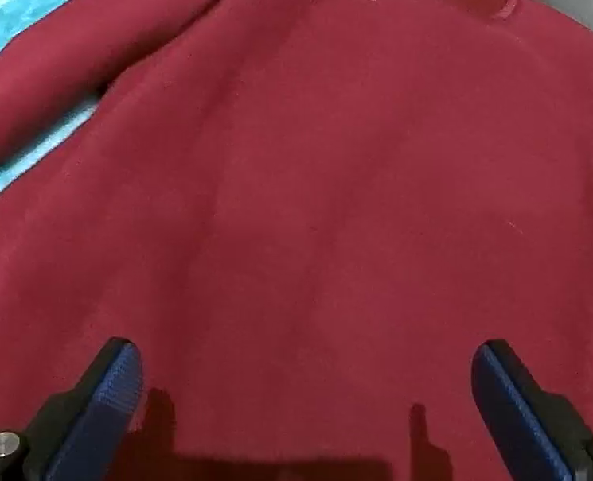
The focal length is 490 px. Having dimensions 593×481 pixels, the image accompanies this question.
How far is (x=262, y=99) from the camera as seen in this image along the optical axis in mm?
241

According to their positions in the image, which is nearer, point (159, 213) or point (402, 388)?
point (402, 388)

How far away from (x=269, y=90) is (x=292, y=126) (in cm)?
2.7

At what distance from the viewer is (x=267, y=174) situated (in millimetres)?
220

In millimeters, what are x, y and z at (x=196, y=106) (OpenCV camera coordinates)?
(-51, -67, 235)

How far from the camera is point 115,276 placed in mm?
193

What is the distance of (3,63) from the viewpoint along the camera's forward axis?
0.240 m

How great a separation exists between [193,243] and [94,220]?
0.049 metres

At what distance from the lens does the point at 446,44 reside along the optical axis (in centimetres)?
27.0

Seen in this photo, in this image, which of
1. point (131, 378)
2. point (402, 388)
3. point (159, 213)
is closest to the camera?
point (131, 378)

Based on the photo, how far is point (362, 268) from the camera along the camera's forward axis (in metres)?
0.199

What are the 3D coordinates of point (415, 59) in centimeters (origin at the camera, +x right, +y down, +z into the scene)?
(6.8, -10.4, 26.2)

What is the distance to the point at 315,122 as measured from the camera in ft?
0.775

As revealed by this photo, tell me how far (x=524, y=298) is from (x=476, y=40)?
17.4cm

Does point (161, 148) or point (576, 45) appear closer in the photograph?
point (161, 148)

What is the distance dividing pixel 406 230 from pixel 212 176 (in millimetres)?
89

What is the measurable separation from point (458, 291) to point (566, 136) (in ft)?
0.405

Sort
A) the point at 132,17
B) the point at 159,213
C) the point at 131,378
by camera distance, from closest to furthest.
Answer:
the point at 131,378, the point at 159,213, the point at 132,17

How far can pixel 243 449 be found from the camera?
16.3 centimetres

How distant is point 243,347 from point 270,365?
12 millimetres

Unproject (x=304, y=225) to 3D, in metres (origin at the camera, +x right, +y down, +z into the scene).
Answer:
(0.003, -0.006, 0.208)

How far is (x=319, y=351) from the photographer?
0.598 feet

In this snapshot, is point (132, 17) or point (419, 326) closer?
point (419, 326)
